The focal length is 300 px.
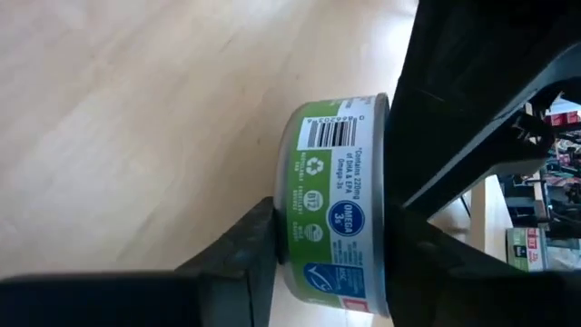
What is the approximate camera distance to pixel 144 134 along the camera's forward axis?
9.0 centimetres

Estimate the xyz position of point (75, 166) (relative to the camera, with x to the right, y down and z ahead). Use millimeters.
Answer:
(-55, 1, 76)

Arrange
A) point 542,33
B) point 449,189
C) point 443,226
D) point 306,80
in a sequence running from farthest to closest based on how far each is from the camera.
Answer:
point 443,226
point 306,80
point 449,189
point 542,33

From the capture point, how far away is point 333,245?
0.287 feet

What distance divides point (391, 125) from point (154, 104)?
7.3 centimetres

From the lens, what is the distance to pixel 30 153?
0.07 metres

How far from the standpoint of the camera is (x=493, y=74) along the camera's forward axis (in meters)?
0.07

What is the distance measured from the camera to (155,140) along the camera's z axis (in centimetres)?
9.2

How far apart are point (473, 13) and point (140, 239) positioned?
0.359ft

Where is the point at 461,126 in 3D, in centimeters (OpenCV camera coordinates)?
(4.7, -1.0, 8.0)

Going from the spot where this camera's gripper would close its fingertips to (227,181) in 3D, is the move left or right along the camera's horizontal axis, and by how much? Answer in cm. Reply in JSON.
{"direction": "left", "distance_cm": 3.4}

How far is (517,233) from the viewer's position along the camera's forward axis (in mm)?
317

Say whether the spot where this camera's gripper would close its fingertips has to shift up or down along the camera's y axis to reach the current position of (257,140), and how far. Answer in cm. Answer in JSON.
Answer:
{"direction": "up", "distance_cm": 2.8}

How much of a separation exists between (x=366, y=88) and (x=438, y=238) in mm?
155

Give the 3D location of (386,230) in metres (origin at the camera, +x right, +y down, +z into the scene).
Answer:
(0.027, 0.019, 0.082)

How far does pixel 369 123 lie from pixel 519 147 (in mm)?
83

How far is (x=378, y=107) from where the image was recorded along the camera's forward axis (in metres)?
0.09

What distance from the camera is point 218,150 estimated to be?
10.9 cm

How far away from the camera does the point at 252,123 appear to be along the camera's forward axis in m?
0.12

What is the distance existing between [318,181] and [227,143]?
0.04 metres

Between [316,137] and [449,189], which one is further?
[449,189]

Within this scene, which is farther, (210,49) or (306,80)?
(306,80)

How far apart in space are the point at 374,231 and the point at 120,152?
0.249ft

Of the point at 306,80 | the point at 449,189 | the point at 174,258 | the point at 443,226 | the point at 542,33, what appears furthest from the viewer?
the point at 443,226

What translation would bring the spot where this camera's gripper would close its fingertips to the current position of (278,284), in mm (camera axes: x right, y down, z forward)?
(-15, 31, 12)

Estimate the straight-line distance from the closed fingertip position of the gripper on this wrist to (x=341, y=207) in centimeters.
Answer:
2.4

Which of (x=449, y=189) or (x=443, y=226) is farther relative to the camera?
(x=443, y=226)
